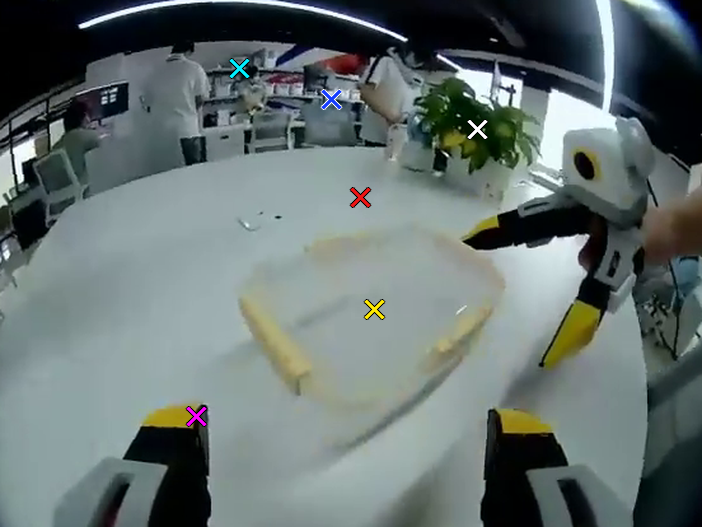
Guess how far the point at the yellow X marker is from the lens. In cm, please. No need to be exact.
25 cm.

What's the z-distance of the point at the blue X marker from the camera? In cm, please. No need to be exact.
428 cm.

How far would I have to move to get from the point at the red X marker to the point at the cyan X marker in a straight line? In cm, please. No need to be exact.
560 cm.

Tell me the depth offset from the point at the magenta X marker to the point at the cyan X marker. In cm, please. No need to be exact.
390 cm.

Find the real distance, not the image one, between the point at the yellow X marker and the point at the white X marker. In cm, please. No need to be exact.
60 cm.

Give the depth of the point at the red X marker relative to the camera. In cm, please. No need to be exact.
53 cm.

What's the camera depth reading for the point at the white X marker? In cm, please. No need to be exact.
58 cm.

